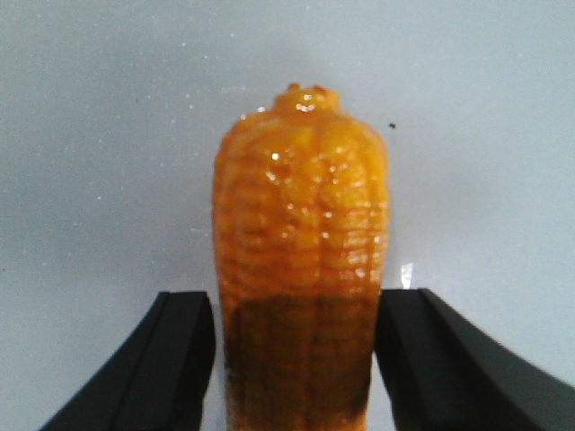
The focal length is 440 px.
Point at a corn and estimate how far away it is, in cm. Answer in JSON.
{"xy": [302, 234], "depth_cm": 9.0}
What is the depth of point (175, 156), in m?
0.130
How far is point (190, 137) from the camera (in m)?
0.129
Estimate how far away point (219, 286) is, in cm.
10.4
